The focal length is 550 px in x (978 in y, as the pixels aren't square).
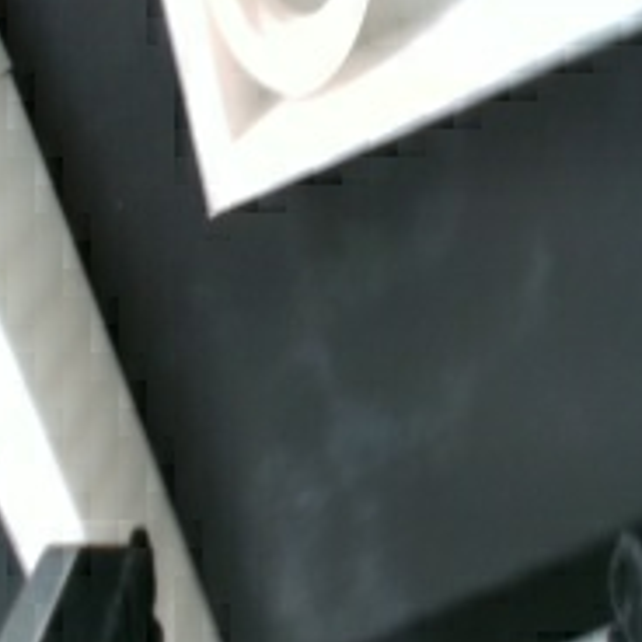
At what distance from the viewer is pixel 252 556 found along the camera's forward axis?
17.6 centimetres

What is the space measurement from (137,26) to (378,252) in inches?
2.70

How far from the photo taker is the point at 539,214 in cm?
13.4

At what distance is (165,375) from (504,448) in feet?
0.320

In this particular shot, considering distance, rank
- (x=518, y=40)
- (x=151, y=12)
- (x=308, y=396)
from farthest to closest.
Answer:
(x=308, y=396) > (x=151, y=12) > (x=518, y=40)

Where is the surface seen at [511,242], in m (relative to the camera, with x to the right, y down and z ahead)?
(0.048, -0.011, 0.137)

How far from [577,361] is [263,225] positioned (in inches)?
3.36

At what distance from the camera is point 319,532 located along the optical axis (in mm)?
170

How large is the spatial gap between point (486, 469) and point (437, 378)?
22mm

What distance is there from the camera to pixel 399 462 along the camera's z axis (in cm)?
15.9

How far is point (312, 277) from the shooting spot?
0.488 feet

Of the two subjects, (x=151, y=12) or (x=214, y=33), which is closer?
(x=214, y=33)

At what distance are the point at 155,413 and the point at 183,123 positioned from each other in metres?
0.052

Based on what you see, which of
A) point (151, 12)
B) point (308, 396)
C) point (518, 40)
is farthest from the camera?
point (308, 396)

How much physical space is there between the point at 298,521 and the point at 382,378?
3.9 cm

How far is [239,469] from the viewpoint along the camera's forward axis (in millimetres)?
168

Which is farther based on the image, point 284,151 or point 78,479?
point 78,479

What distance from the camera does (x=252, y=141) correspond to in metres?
0.111

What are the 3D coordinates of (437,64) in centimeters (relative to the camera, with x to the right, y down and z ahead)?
(2.2, -2.7, 10.0)

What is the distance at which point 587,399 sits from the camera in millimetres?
145

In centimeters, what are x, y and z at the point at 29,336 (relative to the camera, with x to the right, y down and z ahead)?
(-7.1, 0.2, 13.9)

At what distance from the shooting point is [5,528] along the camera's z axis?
0.189 meters
